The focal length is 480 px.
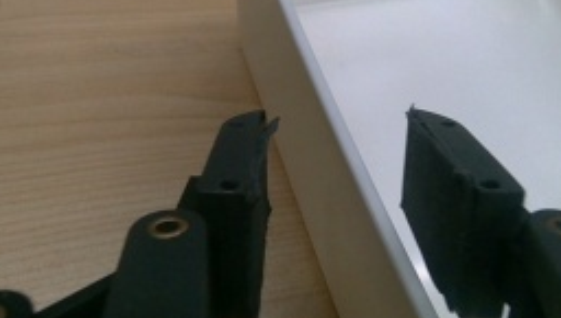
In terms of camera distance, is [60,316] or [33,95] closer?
[60,316]

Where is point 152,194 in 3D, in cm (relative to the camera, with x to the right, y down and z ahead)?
(-4.9, 1.3, 18.5)

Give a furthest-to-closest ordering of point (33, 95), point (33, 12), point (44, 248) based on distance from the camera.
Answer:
1. point (33, 12)
2. point (33, 95)
3. point (44, 248)

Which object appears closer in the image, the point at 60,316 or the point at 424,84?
the point at 60,316

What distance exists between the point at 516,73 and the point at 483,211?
184 millimetres

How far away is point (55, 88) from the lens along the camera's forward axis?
0.666ft

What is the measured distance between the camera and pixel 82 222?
0.578 feet

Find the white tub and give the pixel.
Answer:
(305, 91)

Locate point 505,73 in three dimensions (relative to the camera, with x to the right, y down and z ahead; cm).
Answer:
(11.0, -4.2, 22.8)

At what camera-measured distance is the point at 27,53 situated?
0.210m

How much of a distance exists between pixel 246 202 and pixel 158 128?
0.135 m

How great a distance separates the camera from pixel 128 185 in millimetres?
185

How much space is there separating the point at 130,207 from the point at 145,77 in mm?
62

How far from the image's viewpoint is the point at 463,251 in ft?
0.249

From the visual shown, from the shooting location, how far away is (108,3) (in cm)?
23.0

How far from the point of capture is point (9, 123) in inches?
7.58

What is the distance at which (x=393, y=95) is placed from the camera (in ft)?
0.724
